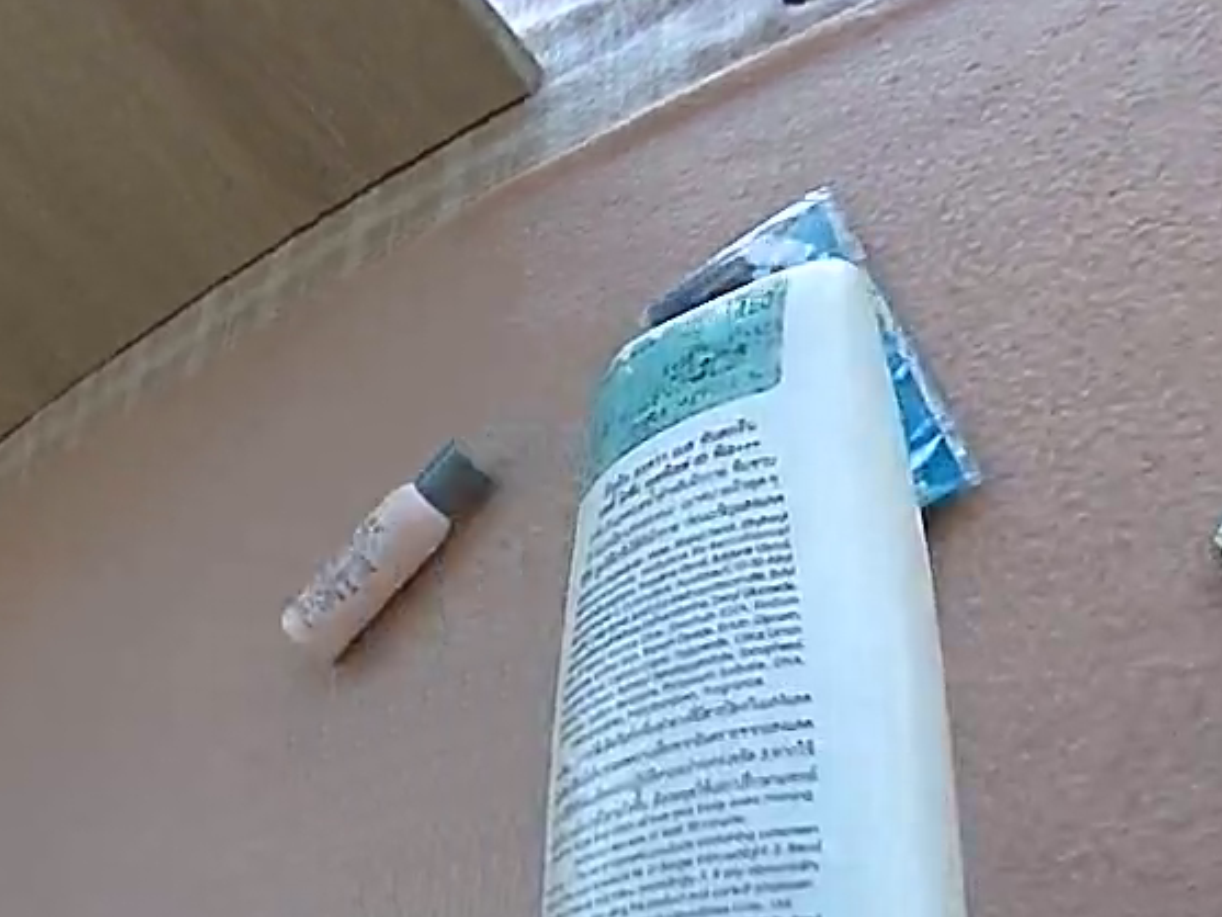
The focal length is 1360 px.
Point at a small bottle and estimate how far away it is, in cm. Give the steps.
Location: (448, 490)
Opposite edges: (298, 644), (470, 459)
Span in pixels = √((470 − 298)² + (644 − 459)²) = 253 px
Actual span ≈ 7.0 cm
Depth = focal length × actual span ÷ span in pixels = 1360 × 7.0 ÷ 253 = 37.6 cm
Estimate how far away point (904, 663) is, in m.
0.124
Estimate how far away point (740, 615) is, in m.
0.126
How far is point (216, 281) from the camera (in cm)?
53.4
